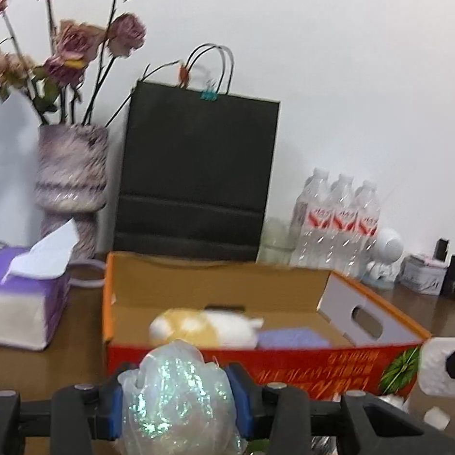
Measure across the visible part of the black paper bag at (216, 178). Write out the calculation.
Physical size: about 25.5 cm
Edge pixels: (120, 164), (269, 186)
Apparent size = sqrt((269 - 120)^2 + (186 - 164)^2) = 151 px
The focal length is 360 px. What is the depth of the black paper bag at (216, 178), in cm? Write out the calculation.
Distance from the camera = focal length * physical size / apparent size = 360 * 25.5 / 151 = 60.8 cm
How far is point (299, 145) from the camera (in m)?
0.690
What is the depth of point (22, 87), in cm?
46.5
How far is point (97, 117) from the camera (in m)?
0.637
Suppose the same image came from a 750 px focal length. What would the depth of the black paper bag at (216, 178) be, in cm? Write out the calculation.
Distance from the camera = focal length * physical size / apparent size = 750 * 25.5 / 151 = 126.7 cm
